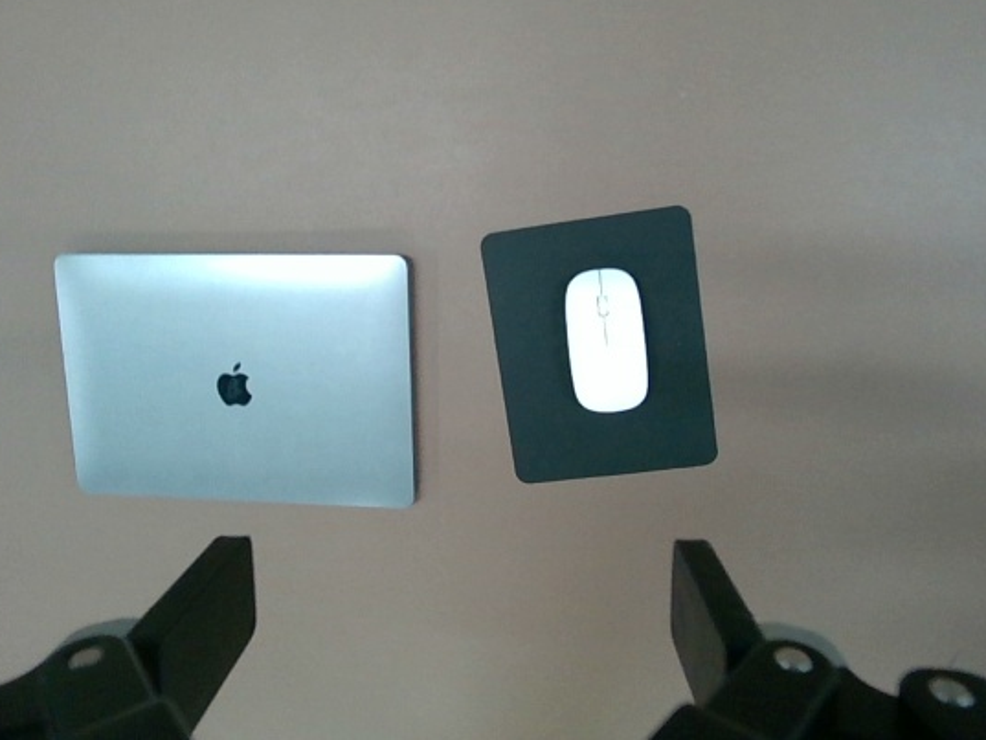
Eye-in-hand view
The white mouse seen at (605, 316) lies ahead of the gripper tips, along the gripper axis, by 37.8 centimeters.
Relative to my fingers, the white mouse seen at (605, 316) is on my right.
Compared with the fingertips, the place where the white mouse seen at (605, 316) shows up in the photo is higher.
